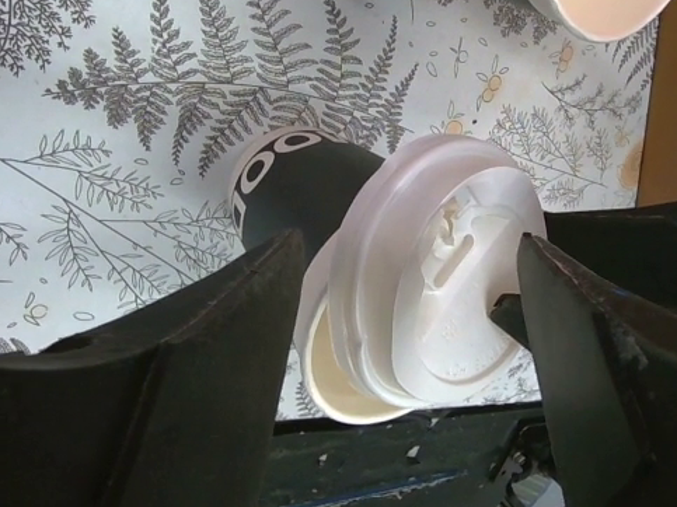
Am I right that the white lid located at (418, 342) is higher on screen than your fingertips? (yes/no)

no

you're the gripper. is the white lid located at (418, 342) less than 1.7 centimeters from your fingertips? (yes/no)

no

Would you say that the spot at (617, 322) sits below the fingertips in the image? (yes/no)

yes

